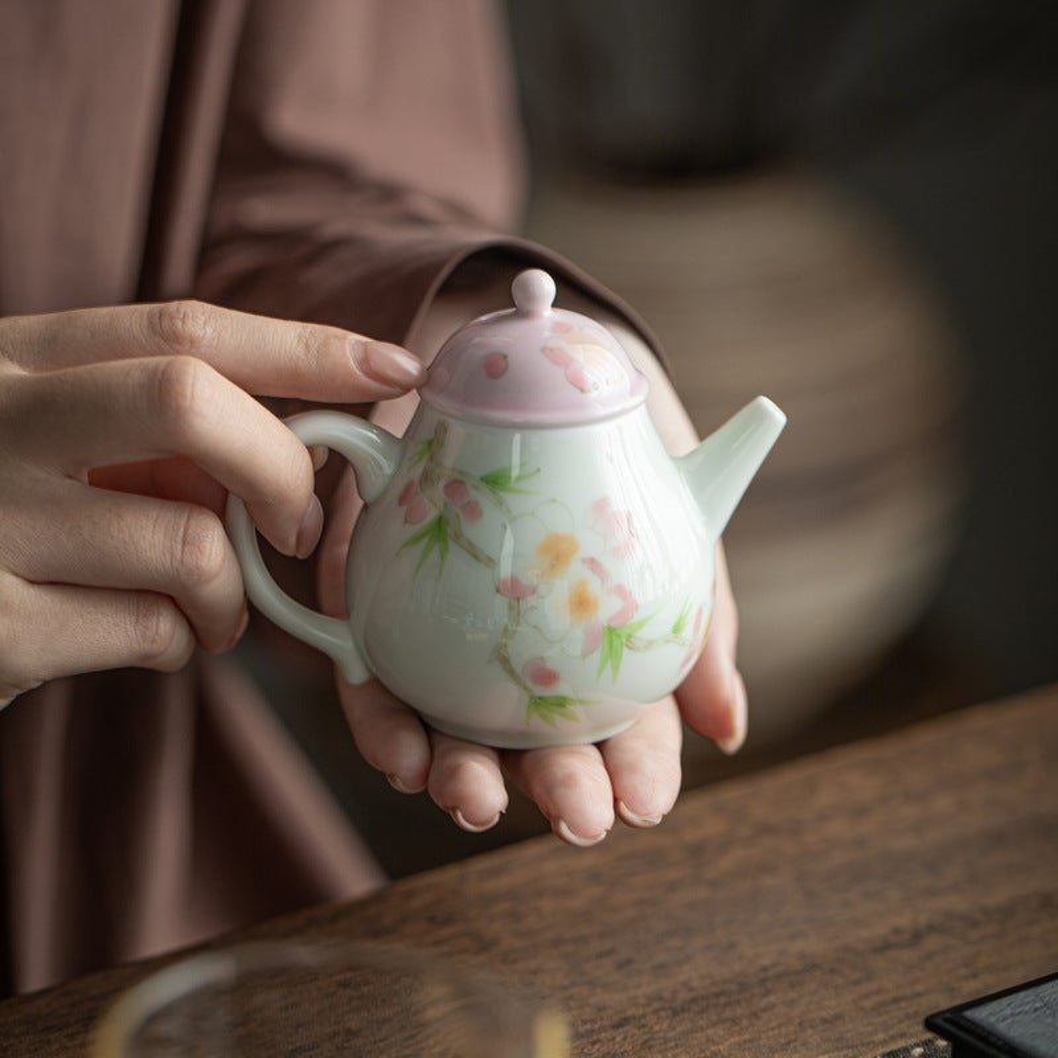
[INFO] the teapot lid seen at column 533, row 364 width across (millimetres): 44
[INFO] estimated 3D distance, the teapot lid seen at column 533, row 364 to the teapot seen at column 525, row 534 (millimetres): 35
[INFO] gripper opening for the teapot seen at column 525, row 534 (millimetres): 104
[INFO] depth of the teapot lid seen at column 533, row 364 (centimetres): 38
